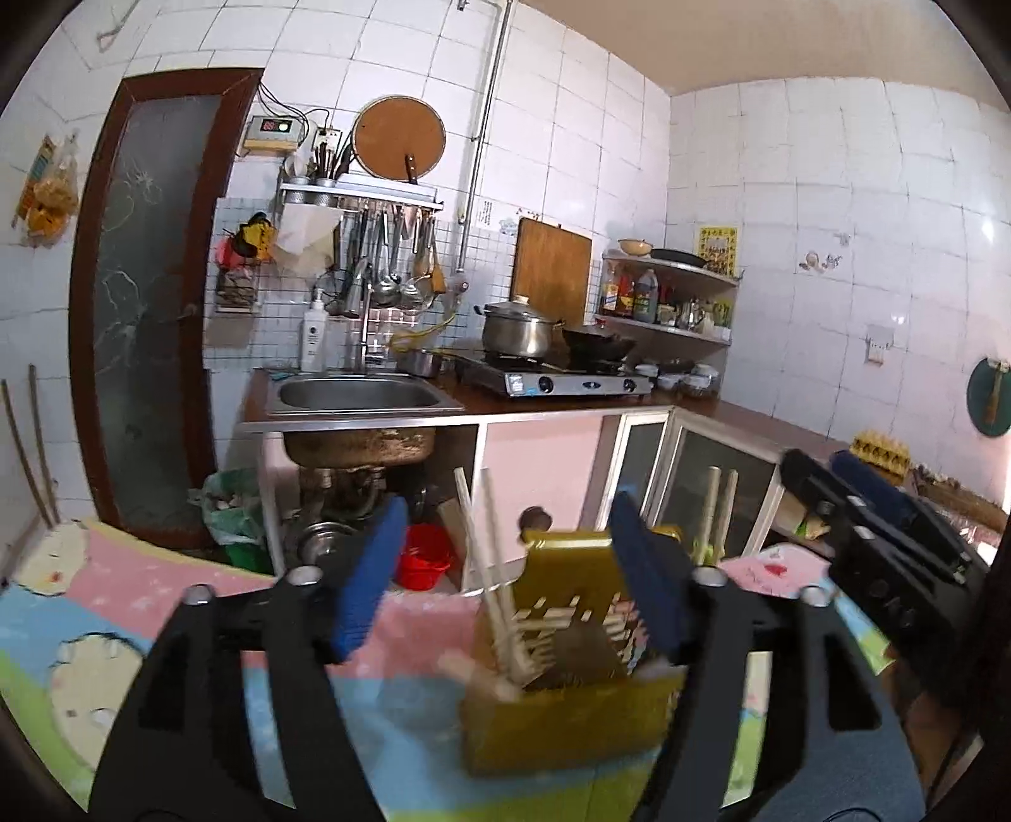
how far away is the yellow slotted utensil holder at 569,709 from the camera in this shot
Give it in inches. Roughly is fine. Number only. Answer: 6
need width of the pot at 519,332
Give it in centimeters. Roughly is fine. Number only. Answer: 23
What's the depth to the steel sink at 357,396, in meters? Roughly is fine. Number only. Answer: 1.06
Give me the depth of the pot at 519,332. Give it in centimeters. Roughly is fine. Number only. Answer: 125
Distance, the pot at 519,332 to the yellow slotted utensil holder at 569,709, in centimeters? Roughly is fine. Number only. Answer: 117
